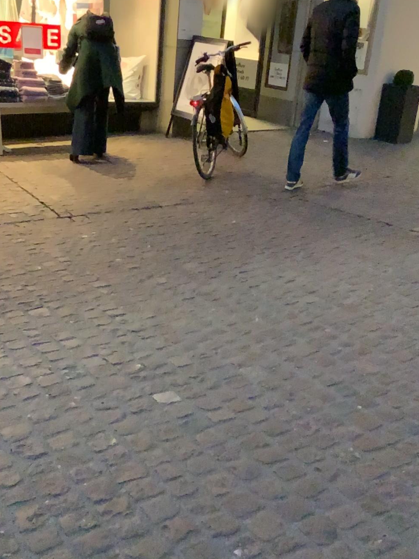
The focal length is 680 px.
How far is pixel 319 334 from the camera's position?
3.16m

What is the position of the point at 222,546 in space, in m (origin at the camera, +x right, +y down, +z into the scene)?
(0.04, 0.70, 1.77)

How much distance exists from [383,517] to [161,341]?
4.52ft

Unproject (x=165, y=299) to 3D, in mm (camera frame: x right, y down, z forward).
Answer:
(-231, 104, 3535)

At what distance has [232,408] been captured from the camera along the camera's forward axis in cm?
248

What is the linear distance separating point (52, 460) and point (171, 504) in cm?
44

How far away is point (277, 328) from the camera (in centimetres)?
322

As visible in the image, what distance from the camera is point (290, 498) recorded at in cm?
198

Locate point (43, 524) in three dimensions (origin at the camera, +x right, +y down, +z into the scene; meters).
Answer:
(-0.45, 0.67, 1.83)

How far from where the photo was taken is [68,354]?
2.87m

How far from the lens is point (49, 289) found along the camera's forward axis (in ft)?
11.9

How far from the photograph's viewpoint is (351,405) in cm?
254

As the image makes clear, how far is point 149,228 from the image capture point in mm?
4788

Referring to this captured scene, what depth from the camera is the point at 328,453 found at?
223cm
